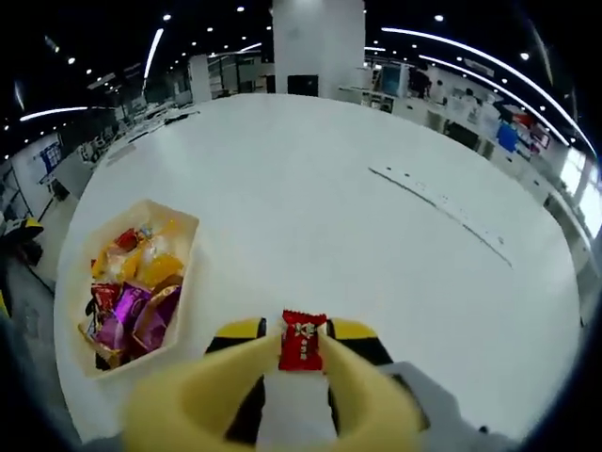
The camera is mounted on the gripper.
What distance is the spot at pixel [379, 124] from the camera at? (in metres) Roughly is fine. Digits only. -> 0.52
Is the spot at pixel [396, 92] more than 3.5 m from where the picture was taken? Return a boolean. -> false
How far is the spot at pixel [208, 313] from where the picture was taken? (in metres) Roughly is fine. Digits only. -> 0.14
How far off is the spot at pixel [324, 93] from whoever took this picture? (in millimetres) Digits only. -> 2162
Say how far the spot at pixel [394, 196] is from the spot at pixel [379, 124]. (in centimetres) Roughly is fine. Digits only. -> 42
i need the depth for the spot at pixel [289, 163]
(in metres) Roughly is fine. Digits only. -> 0.31
